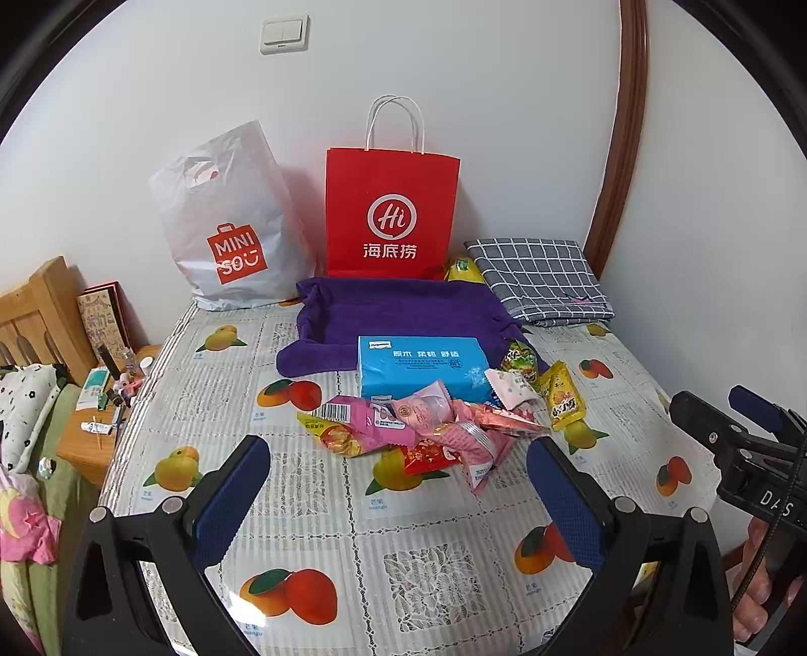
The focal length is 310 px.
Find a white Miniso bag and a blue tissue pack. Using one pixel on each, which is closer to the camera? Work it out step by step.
White Miniso bag: at (227, 222), depth ~ 40.4 cm
Blue tissue pack: at (421, 365), depth ~ 34.6 cm
Compare the depths: 34.6 < 40.4
Closer to the camera: blue tissue pack
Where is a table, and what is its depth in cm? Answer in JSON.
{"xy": [433, 570], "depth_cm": 21.9}
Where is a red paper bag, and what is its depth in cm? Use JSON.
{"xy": [391, 212], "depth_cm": 49.2}
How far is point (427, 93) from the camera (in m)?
0.439
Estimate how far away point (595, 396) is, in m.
0.410
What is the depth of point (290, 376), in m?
0.390
